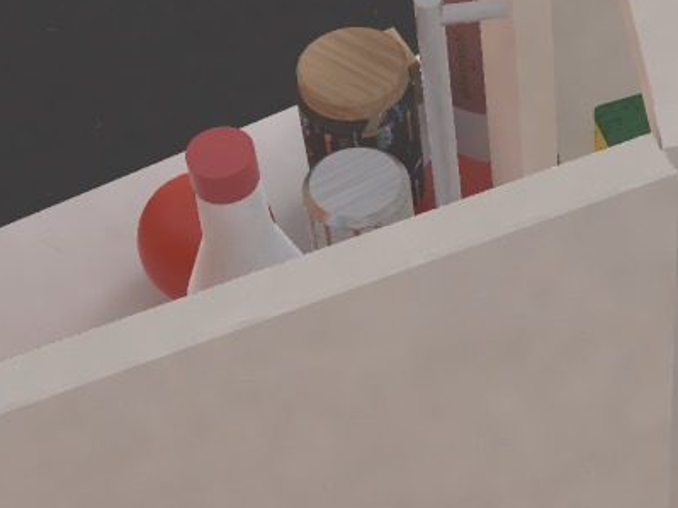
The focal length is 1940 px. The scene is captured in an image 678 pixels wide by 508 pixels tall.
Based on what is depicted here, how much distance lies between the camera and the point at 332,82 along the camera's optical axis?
1.025 m

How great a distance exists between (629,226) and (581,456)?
89 mm

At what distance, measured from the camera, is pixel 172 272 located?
40.50 inches

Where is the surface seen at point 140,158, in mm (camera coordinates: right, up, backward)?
(-208, 100, -2025)

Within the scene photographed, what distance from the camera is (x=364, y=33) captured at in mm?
1046

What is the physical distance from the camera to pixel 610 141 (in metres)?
0.742

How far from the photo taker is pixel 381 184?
93.5 centimetres

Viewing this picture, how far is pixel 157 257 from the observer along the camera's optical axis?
1.031 metres

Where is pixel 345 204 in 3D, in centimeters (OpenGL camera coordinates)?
(0.3, 2.4, -92.9)

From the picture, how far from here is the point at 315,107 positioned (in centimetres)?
102.8

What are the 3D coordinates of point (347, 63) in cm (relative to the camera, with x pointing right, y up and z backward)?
(0.5, 10.2, -103.3)

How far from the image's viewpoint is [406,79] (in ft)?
3.387

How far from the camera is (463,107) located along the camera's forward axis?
3.574ft
